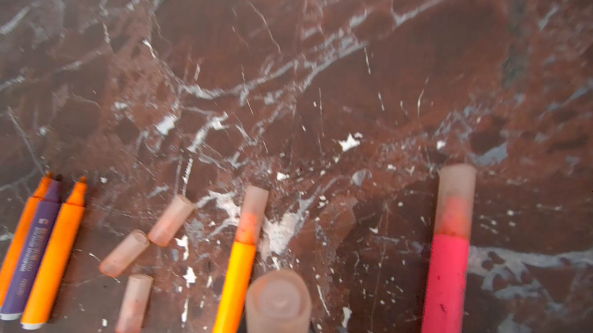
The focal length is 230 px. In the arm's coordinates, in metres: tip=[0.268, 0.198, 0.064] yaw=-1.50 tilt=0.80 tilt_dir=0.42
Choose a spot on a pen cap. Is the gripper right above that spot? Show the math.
Pen cap: pixel (124, 253)
Where the gripper would land: (298, 296)
Error right in the picture: about -0.132 m
Error up in the picture: about 0.024 m
Picture right, in the arm's axes = (cos(yaw), sin(yaw)) = (cos(-1.50), sin(-1.50)) = (0.071, -0.997)
Picture up, in the arm's axes = (-sin(yaw), cos(yaw)) = (0.997, 0.071)
Move = error right * picture right + error up * picture up = -0.132 * (0.071, -0.997) + 0.024 * (0.997, 0.071) = (0.015, 0.133) m
New position = tip + move = (0.268, 0.198) + (0.015, 0.133) = (0.283, 0.331) m
Distance to move = sqrt(0.015^2 + 0.133^2) = 0.134 m
Lined up (within 0.02 m)? 0.134 >= 0.02, so no
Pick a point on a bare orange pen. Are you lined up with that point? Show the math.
Bare orange pen: pixel (1, 285)
Where the gripper would land: (298, 296)
Error right in the picture: about -0.269 m
Error up in the picture: about -0.001 m
Picture right, in the arm's axes = (cos(yaw), sin(yaw)) = (cos(-1.50), sin(-1.50)) = (0.071, -0.997)
Picture up, in the arm's axes = (-sin(yaw), cos(yaw)) = (0.997, 0.071)
Move = error right * picture right + error up * picture up = -0.269 * (0.071, -0.997) + (-0.001) * (0.997, 0.071) = (-0.020, 0.268) m
New position = tip + move = (0.268, 0.198) + (-0.020, 0.268) = (0.248, 0.466) m
Distance to move = sqrt((-0.020)^2 + 0.268^2) = 0.269 m
Lined up (within 0.02 m)? 0.269 >= 0.02, so no
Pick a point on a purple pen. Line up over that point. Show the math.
Purple pen: pixel (26, 269)
Where the gripper would land: (298, 296)
Error right in the picture: about -0.245 m
Error up in the picture: about 0.012 m
Picture right, in the arm's axes = (cos(yaw), sin(yaw)) = (cos(-1.50), sin(-1.50)) = (0.071, -0.997)
Picture up, in the arm's axes = (-sin(yaw), cos(yaw)) = (0.997, 0.071)
Move = error right * picture right + error up * picture up = -0.245 * (0.071, -0.997) + 0.012 * (0.997, 0.071) = (-0.005, 0.245) m
New position = tip + move = (0.268, 0.198) + (-0.005, 0.245) = (0.263, 0.443) m
Distance to move = sqrt((-0.005)^2 + 0.245^2) = 0.245 m
Lined up before the move (within 0.02 m)? 0.245 >= 0.02, so no
